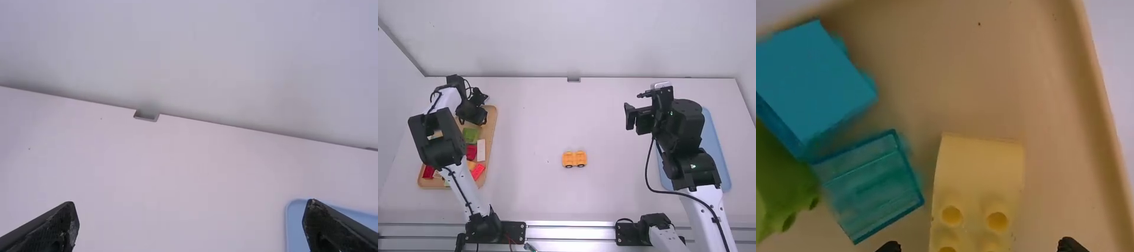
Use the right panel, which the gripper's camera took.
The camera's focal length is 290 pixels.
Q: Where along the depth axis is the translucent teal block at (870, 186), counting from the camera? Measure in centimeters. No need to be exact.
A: 11
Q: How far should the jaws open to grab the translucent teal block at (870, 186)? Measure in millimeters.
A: 32
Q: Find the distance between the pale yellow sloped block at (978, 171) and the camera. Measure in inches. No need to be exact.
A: 4
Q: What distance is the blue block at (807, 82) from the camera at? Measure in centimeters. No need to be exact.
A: 9
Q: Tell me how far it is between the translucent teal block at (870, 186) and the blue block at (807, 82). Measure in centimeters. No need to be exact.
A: 4
